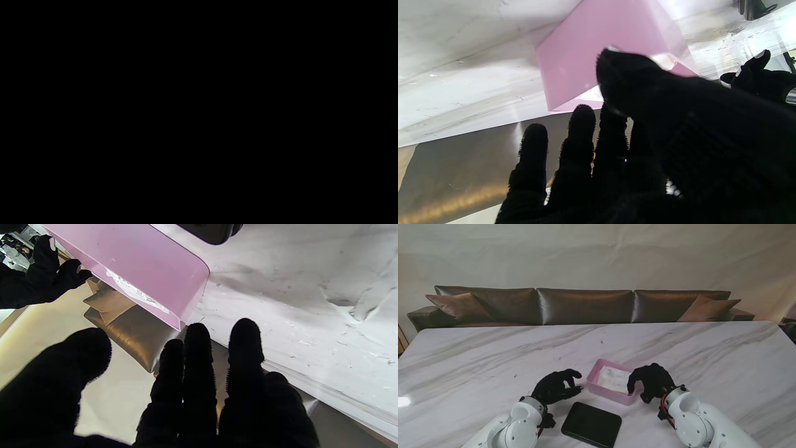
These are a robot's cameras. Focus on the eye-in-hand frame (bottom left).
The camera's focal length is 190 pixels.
which one closer to camera, the spot at pixel <253, 376> or the pink wall @ <131, 260>? -> The spot at pixel <253, 376>
The spot at pixel <38, 315> is how far from the camera? -> About 76.2 cm
hey which is further back, the spot at pixel <91, 396> or the spot at pixel <299, 385> -> The spot at pixel <91, 396>
